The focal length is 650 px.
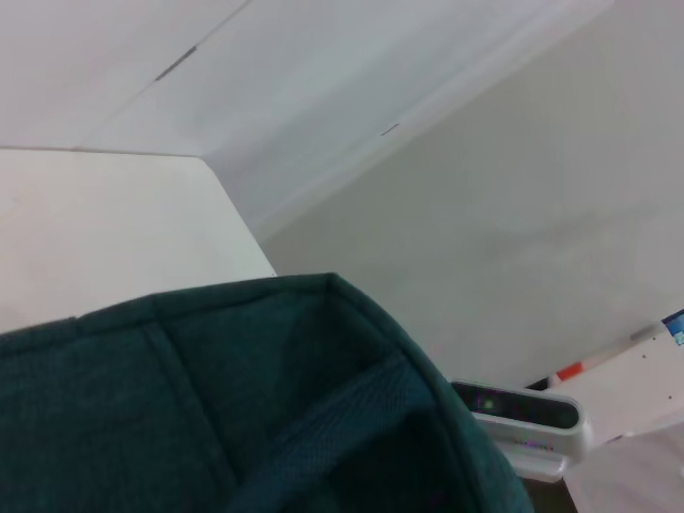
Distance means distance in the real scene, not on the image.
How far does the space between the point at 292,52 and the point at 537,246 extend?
1.041 m

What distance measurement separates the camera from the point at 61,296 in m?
0.479

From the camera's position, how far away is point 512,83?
1470 millimetres

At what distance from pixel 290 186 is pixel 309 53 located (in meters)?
0.594

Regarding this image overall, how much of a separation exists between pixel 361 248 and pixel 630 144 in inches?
25.54

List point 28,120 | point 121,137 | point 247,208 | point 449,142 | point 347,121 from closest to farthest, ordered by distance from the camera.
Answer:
point 28,120 < point 121,137 < point 347,121 < point 247,208 < point 449,142

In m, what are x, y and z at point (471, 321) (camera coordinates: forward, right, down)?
(1.603, 0.336, 0.151)

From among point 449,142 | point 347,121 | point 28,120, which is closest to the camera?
point 28,120

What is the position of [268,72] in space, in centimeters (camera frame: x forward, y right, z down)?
(65.4, -6.6, -18.8)

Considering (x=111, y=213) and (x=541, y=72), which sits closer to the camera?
(x=111, y=213)

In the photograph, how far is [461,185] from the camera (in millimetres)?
1542

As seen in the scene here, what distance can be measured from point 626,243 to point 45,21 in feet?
4.500

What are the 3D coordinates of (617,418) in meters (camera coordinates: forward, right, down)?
(1.585, 0.680, 0.383)

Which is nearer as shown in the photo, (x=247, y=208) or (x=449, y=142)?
(x=247, y=208)

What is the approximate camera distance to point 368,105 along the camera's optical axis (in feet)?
3.250

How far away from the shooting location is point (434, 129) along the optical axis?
1.529 metres

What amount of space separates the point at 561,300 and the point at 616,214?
233 millimetres

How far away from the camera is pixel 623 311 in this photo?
1.519m

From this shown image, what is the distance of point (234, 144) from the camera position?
32.20 inches

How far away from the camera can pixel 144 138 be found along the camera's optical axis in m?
0.646

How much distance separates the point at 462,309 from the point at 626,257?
0.388 meters

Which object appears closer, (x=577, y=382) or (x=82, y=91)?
(x=82, y=91)

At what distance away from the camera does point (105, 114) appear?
1.817 ft
